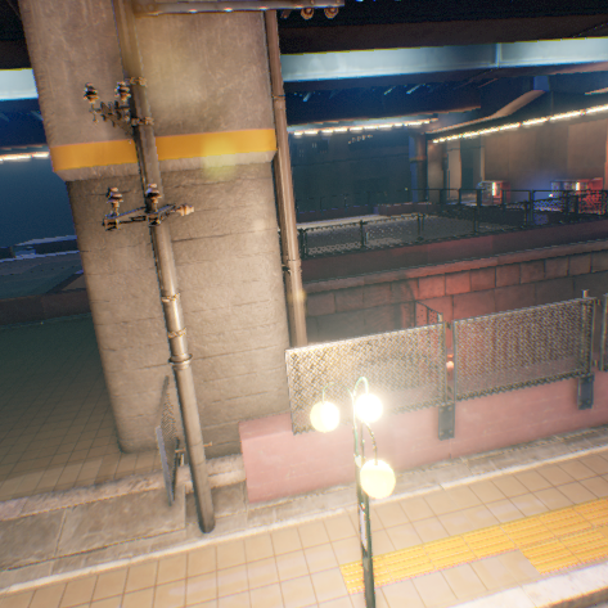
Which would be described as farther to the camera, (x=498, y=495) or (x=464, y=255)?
(x=464, y=255)

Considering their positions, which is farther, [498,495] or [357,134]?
[357,134]

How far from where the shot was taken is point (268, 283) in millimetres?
6672

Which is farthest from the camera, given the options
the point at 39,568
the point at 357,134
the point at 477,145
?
the point at 477,145

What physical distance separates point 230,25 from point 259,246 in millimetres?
3200

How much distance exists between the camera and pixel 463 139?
5558 cm

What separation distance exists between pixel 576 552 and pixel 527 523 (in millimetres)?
512

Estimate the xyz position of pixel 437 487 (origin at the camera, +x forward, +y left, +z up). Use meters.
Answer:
(6.02, -1.81, -2.48)

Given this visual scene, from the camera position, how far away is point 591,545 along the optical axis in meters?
5.04

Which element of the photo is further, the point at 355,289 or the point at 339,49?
the point at 355,289

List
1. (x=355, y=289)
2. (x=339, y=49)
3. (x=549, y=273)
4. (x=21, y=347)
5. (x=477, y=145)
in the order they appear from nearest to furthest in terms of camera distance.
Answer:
(x=339, y=49) < (x=21, y=347) < (x=355, y=289) < (x=549, y=273) < (x=477, y=145)

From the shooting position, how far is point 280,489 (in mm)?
5964

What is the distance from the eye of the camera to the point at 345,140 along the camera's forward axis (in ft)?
155

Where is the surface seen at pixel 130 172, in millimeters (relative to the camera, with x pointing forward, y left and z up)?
(5700, 2536, 1921)

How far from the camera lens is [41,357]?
36.9 feet

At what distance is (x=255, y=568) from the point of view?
5028 millimetres

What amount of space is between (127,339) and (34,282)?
65.2 feet

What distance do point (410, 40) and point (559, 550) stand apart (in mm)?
12024

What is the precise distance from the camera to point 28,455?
7.06 metres

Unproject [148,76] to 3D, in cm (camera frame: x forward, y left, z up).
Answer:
(536, 218, 319)

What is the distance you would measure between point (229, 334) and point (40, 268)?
25.9m

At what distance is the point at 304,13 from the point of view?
431 cm

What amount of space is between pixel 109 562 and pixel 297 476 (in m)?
2.51
